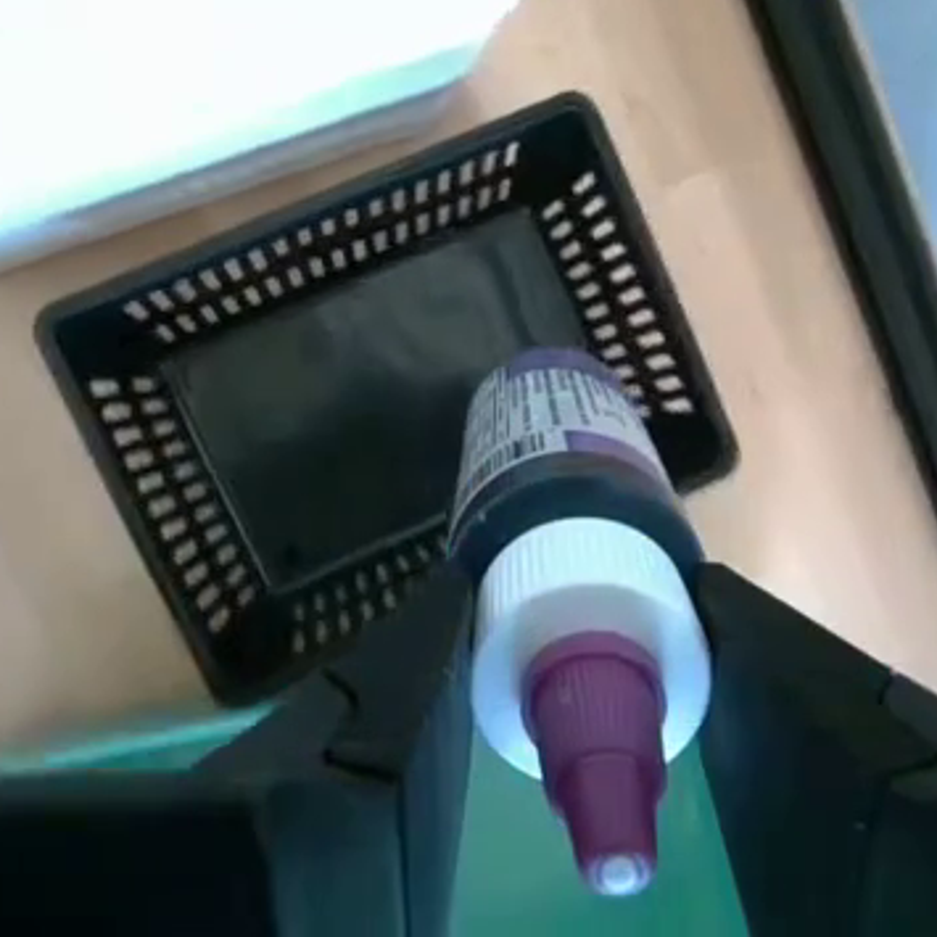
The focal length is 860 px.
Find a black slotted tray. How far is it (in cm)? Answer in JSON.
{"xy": [378, 384], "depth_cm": 27.2}
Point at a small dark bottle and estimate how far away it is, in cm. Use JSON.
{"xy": [558, 494], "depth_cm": 10.5}
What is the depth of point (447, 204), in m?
0.252
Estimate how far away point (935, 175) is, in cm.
117.5
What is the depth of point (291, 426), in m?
0.269
